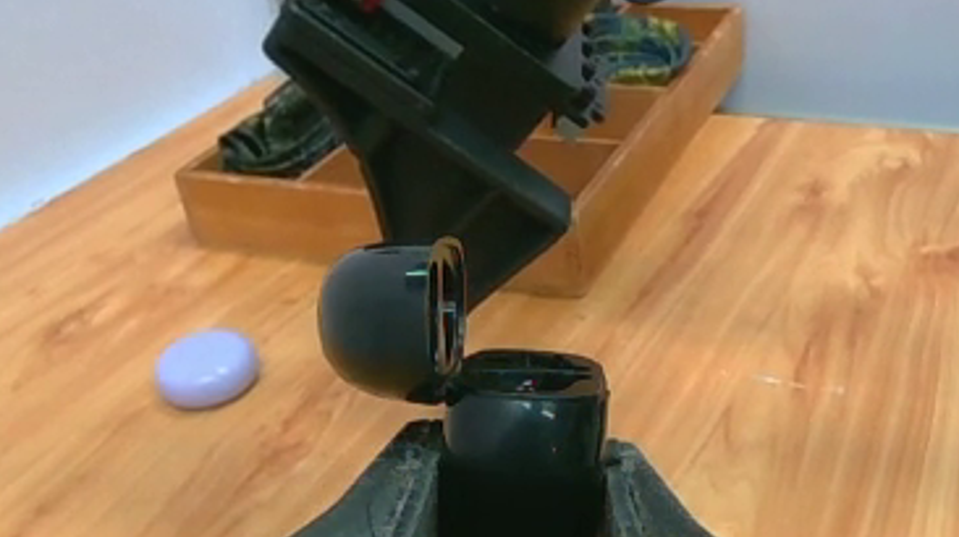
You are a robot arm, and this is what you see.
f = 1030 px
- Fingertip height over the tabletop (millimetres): 187
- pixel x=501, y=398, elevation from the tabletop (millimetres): 211
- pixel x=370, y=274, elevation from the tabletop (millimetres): 221
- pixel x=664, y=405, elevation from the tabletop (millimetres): 0
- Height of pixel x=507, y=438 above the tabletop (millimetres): 208
